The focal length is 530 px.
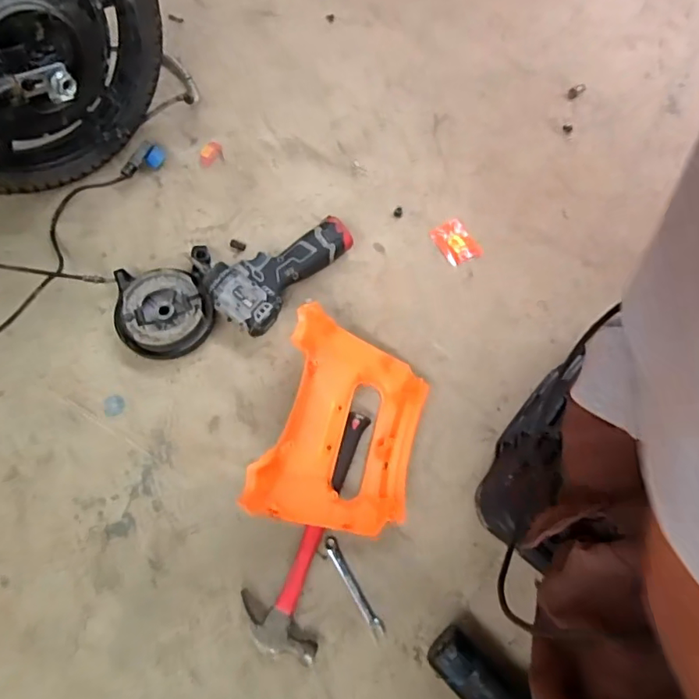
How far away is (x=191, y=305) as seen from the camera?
2.248 feet

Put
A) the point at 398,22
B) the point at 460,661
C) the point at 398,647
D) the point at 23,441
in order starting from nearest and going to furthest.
1. the point at 460,661
2. the point at 398,647
3. the point at 23,441
4. the point at 398,22

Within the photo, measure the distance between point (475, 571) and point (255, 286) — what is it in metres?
0.436

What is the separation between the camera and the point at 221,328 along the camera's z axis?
70.5cm

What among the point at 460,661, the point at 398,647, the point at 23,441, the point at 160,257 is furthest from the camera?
the point at 160,257

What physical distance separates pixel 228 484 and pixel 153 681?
216mm

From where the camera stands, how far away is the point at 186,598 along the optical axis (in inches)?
23.65

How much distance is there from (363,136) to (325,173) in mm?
91

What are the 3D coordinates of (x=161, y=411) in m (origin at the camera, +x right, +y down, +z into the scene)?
(-0.237, 0.078, 0.669)

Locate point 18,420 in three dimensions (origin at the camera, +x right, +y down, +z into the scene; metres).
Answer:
(-0.410, 0.088, 0.656)

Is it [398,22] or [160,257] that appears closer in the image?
[160,257]

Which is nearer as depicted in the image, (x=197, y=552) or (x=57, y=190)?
(x=197, y=552)

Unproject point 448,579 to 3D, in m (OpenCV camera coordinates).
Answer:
(0.115, 0.265, 0.613)

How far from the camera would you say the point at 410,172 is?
2.649ft

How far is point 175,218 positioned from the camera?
30.02 inches

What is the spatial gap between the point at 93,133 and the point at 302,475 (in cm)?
56.5

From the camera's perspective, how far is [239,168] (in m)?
0.796

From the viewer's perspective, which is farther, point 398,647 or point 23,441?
point 23,441

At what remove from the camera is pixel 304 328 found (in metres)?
0.637

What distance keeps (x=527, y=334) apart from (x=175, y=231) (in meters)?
0.514

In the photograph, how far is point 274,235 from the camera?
765mm

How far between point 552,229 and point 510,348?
202 millimetres

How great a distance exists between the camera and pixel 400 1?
928mm
